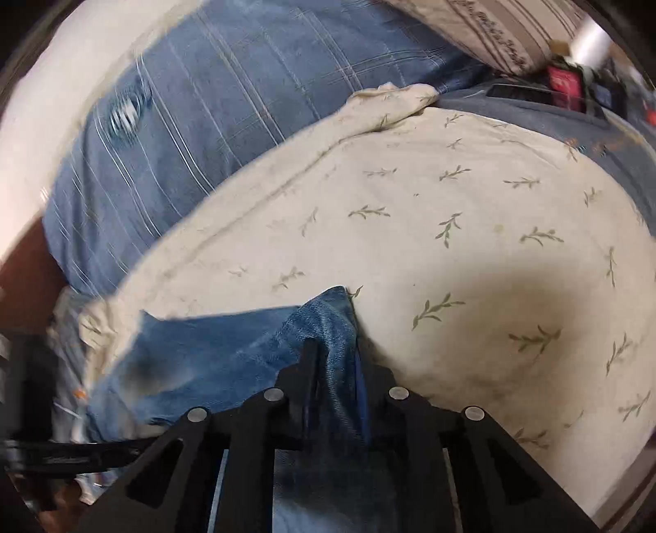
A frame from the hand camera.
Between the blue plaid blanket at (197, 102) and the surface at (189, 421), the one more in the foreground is the surface at (189, 421).
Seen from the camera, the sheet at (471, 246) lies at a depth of 4.9 inches.
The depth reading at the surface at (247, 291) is 7.7 inches.
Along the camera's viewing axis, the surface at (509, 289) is 4.1 inches out.
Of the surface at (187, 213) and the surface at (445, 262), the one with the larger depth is the surface at (187, 213).
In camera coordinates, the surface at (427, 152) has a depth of 7.2 inches.
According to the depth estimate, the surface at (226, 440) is 2.5 inches from the camera.
